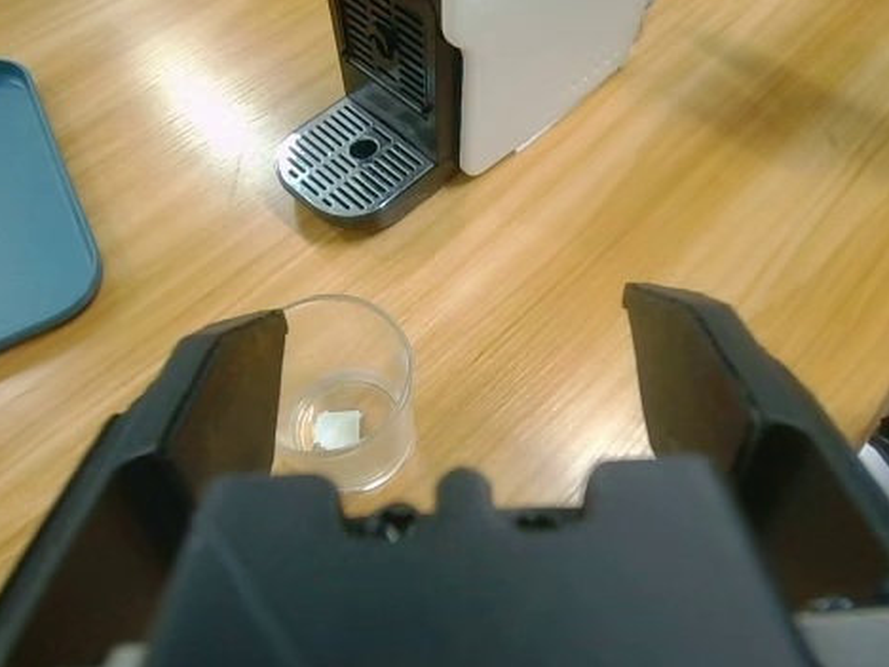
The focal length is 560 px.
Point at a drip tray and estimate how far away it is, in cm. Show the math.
Location: (344, 166)
Endpoints: (299, 129), (405, 210)
Apparent span = √((405 - 299)² + (210 - 129)²) = 133 px
Actual span ≈ 8.7 cm
Distance = focal length × actual span / apparent span = 560 × 8.7 / 133 = 36.6 cm
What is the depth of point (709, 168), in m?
0.381
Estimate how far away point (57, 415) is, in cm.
29.8
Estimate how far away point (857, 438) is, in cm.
30.2
